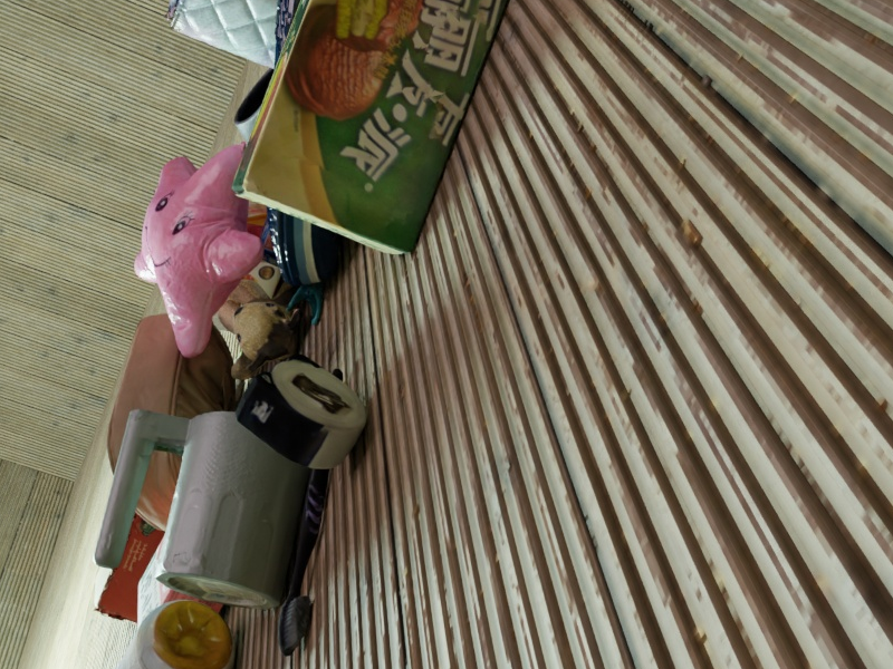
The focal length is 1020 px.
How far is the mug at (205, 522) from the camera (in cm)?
64.6
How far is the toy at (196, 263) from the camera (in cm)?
89.1
